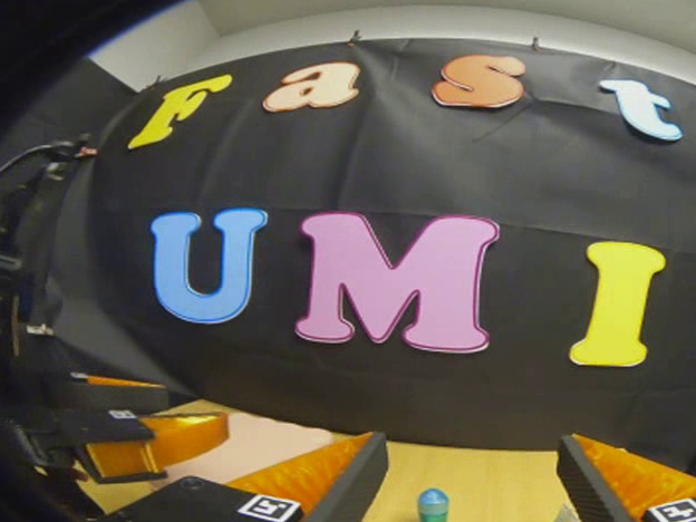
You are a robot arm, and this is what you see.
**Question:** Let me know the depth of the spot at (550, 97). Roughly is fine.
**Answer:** Looks like 20 inches.

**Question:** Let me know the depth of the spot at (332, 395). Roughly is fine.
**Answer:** Looks like 26 inches.

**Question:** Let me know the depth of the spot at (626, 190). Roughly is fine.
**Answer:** Looks like 18 inches.

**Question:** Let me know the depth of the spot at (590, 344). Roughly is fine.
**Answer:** Looks like 18 inches.

